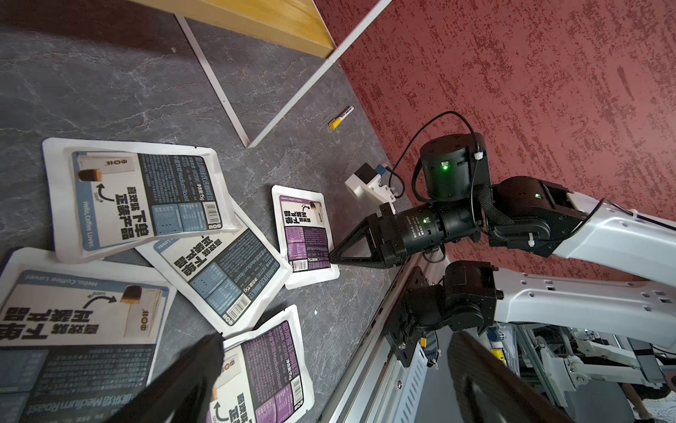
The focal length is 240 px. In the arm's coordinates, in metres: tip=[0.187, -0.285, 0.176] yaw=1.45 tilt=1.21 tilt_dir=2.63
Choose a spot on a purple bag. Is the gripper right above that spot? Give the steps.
Purple bag: at (270, 365)
Going straight down, the gripper lands at: (194, 360)
Offset right in the picture ~ 0.070 m
Offset up in the picture ~ -0.002 m
Picture right, in the arm's axes = (cos(yaw), sin(yaw)) = (cos(1.45), sin(1.45)) = (0.121, 0.993)
Picture up, in the arm's axes = (-sin(yaw), cos(yaw)) = (-0.993, 0.121)
Move = offset right * picture right + offset up * picture up = 0.070 * (0.121, 0.993) + (-0.002) * (-0.993, 0.121) = (0.010, 0.069) m
Goal = tip + move = (0.187, -0.285) + (0.010, 0.069) = (0.197, -0.216) m
Length of the move = sqrt(0.010**2 + 0.069**2) = 0.070 m
Lined up (within 0.02 m)? 0.070 >= 0.02, so no
